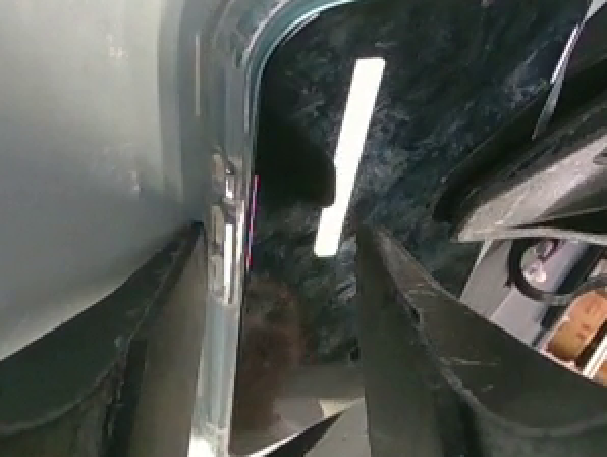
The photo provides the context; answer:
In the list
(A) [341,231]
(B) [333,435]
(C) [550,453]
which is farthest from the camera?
(B) [333,435]

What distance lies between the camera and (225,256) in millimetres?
146

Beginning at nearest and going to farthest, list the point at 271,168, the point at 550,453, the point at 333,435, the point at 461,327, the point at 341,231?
the point at 550,453 → the point at 461,327 → the point at 271,168 → the point at 341,231 → the point at 333,435

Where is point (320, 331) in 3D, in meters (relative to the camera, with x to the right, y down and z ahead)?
(0.004, 0.022, 0.175)

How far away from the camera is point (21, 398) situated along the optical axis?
7.3 centimetres

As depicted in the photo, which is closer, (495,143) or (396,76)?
(396,76)

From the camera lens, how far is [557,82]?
16.1cm

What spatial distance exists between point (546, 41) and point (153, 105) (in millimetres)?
75

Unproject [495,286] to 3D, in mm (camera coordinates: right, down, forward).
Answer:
(112, 33, 470)

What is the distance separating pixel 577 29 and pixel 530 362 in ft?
0.289

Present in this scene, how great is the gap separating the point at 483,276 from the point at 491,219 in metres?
0.257

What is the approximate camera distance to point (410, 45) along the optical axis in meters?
0.125

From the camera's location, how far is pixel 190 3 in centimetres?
11.2

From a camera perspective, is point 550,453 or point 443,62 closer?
point 550,453

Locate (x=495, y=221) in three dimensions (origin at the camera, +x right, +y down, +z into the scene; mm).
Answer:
(43, -2, 181)

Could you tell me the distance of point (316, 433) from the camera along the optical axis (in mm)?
314

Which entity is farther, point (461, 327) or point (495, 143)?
point (495, 143)

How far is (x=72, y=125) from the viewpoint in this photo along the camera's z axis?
0.106m

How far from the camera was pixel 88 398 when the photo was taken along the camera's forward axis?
0.072m

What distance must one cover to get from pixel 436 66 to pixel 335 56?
24 millimetres

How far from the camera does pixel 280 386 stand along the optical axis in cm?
18.2

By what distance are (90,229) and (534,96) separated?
0.302 ft

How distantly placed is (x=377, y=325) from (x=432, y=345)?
25 millimetres
